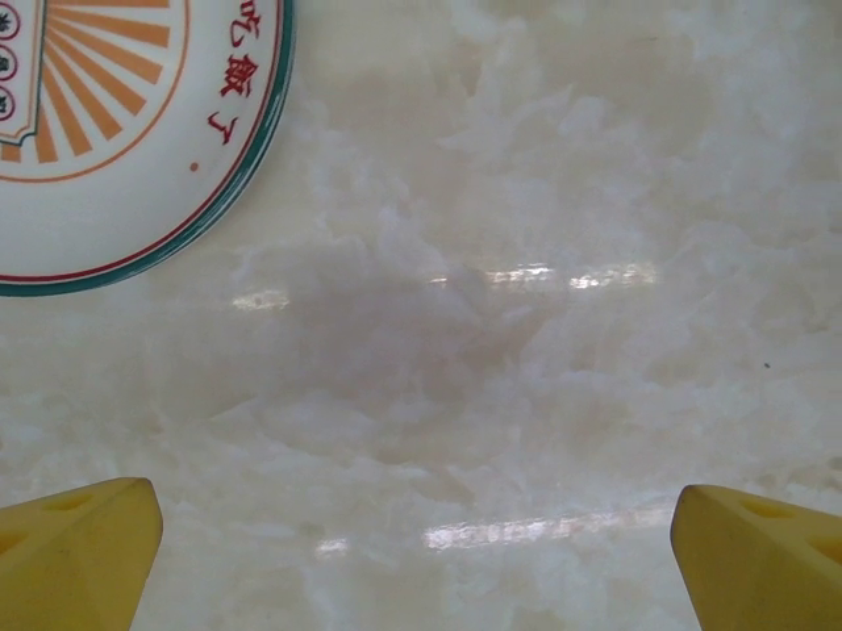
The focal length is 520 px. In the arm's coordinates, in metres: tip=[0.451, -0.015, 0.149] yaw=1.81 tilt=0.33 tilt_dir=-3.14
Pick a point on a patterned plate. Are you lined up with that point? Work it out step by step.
Patterned plate: pixel (119, 132)
Where the gripper would land: (391, 357)
Gap right in the picture ≈ -0.103 m
Gap up in the picture ≈ 0.091 m
Picture right, in the arm's axes = (cos(yaw), sin(yaw)) = (cos(1.81), sin(1.81)) = (-0.237, 0.972)
Picture up, in the arm's axes = (-sin(yaw), cos(yaw)) = (-0.972, -0.237)
Move = gap right · picture right + gap up · picture up = -0.103 · (-0.237, 0.972) + 0.091 · (-0.972, -0.237) = (-0.064, -0.122) m
Target = tip + move = (0.451, -0.015) + (-0.064, -0.122) = (0.387, -0.137) m
Length of the move = √((-0.064)² + (-0.122)²) = 0.138 m
Lined up (within 0.02 m)? 0.138 ≥ 0.02, so no
